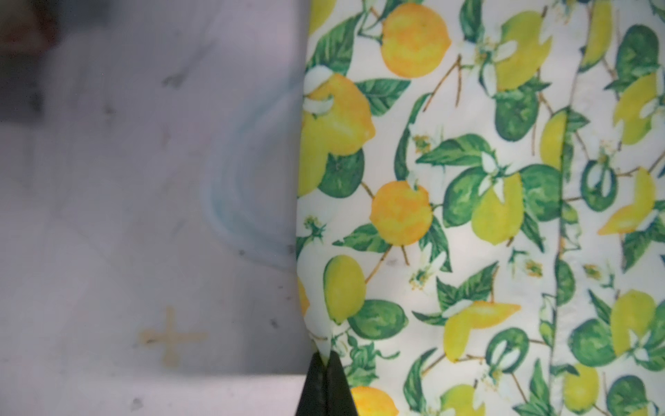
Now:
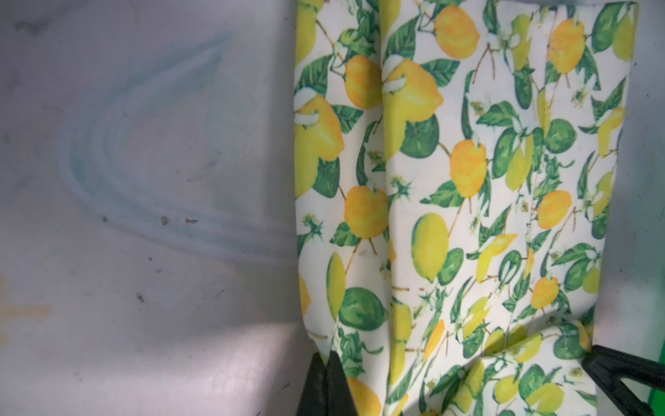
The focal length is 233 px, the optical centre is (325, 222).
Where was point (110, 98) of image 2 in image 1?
[239, 136]
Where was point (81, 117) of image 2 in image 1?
[218, 159]
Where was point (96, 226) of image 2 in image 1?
[235, 260]
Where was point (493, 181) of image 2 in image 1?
moved
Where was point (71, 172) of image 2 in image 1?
[213, 212]
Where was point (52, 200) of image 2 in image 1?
[201, 239]
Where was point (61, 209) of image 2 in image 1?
[208, 246]
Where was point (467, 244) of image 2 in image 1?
moved
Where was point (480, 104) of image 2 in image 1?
moved
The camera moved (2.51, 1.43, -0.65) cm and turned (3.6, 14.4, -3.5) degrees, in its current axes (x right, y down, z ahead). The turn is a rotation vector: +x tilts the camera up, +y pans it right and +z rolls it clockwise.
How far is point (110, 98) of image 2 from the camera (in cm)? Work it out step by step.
Same point in image 1: (239, 136)
Lens distortion: small, but non-square pixels can throw off triangulation
Depth ≈ 7.8 cm
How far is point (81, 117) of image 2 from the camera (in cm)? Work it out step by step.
Same point in image 1: (218, 159)
Lens distortion: small
With the camera's turn undone = (218, 159) rotated by (-3.6, -14.4, 3.5) degrees = (143, 156)
Parallax in x = 143 - 81 = 62 px
Pixels from centre = 143 - 325 = -182 px
Depth = (focal length × move right - pixels from centre × move ahead) / parallax = (233 × 2.51 - (-182) × (-0.65)) / 62 = (584.83 - 118.3) / 62 = 466.53 / 62 = 7.5 cm
